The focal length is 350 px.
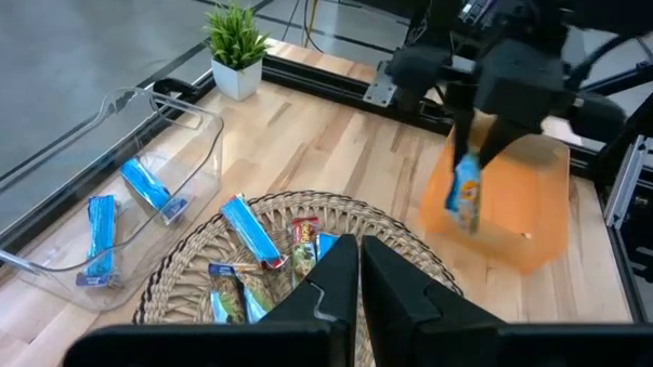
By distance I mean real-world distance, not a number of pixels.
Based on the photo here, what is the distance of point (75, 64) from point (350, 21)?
2148mm

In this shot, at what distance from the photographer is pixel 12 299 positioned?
14.31 inches

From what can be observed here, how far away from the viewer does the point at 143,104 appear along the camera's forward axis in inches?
23.65

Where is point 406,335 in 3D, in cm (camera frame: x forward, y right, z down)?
(6.2, 1.4, 2.7)

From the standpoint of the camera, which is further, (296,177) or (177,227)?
(296,177)

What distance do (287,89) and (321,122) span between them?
0.121m

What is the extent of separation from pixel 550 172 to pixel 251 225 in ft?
1.632

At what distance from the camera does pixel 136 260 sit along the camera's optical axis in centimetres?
41.1

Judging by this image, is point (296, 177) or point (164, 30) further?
point (164, 30)

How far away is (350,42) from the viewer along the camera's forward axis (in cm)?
283.4

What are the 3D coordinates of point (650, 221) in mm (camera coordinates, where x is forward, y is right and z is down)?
(631, 589, 69)

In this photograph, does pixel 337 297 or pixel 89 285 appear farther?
pixel 89 285

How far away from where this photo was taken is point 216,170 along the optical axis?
0.521m

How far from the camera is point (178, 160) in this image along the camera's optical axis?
53.2 cm

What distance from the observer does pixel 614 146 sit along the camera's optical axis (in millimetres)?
582

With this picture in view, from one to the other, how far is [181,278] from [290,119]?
13.53 inches

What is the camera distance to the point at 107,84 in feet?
6.984
